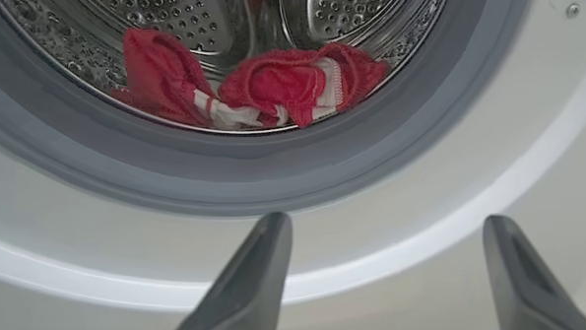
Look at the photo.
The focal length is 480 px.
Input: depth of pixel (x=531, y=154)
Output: About 29.1 centimeters
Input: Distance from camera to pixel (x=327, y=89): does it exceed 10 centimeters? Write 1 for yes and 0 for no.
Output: 1
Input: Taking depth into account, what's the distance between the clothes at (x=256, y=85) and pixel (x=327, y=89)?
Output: About 5.2 centimeters
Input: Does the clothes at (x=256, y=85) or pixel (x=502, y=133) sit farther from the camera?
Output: The clothes at (x=256, y=85)
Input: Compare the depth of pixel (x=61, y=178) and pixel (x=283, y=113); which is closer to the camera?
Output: Pixel (x=61, y=178)
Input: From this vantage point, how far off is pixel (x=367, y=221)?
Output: About 32.7 centimeters
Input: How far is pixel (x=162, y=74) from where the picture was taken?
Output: About 34.7 centimeters
